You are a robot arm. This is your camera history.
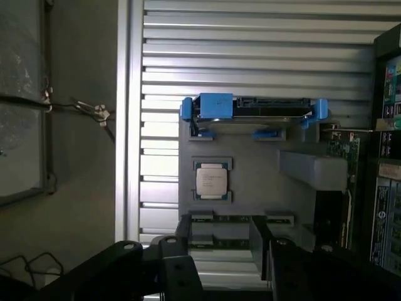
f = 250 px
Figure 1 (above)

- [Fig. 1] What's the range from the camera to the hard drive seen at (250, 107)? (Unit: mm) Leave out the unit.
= 204
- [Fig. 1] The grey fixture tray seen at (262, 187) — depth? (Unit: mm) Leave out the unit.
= 355
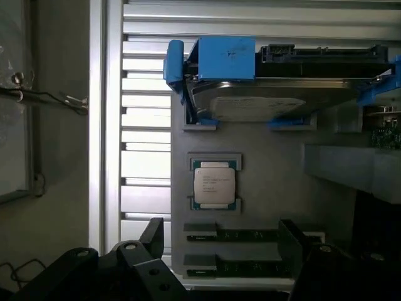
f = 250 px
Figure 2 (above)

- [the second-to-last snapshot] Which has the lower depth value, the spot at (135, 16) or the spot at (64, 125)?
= spot at (135, 16)
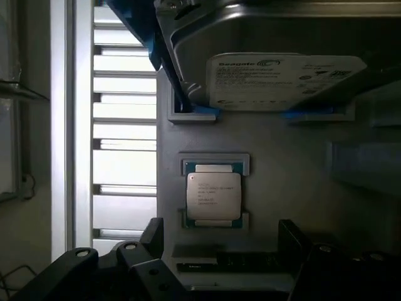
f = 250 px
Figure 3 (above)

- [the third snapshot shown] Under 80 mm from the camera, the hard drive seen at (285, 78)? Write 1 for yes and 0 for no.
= 0
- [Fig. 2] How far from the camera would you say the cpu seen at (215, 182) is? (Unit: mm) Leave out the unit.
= 257
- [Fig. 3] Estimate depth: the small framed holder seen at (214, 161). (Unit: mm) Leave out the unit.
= 197
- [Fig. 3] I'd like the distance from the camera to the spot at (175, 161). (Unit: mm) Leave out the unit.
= 206
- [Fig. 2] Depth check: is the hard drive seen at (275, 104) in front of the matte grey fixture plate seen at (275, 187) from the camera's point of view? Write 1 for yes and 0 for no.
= 1
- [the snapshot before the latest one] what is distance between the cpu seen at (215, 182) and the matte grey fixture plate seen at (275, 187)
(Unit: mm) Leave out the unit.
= 68
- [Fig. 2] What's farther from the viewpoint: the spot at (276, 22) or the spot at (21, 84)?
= spot at (21, 84)
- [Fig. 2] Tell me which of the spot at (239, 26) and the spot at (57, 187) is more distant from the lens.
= spot at (57, 187)
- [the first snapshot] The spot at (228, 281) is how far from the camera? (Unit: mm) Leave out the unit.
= 361
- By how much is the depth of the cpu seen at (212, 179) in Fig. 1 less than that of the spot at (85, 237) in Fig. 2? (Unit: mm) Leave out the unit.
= 790
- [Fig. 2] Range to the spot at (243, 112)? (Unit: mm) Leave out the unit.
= 201
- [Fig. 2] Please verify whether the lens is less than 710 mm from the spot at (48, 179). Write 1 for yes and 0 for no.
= 0
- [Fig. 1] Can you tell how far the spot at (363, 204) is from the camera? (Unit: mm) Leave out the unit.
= 342
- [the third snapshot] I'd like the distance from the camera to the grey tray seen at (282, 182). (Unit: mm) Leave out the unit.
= 205
